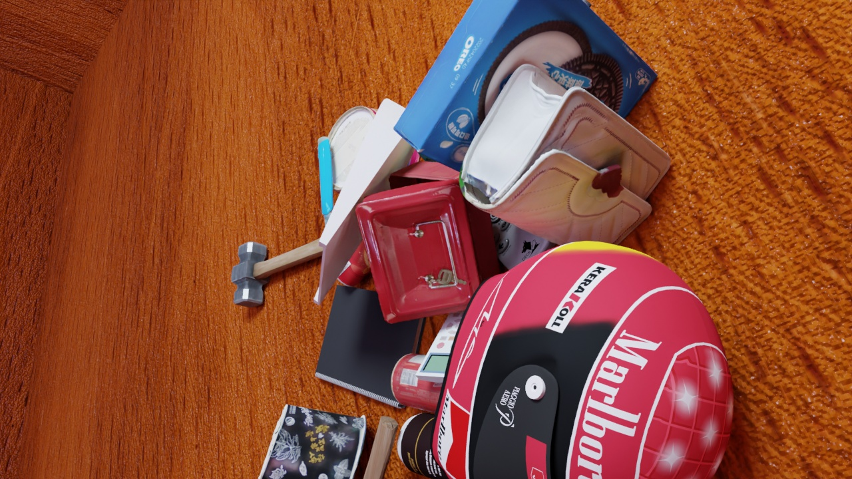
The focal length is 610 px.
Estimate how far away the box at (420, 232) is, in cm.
74.8
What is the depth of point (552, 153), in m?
0.555
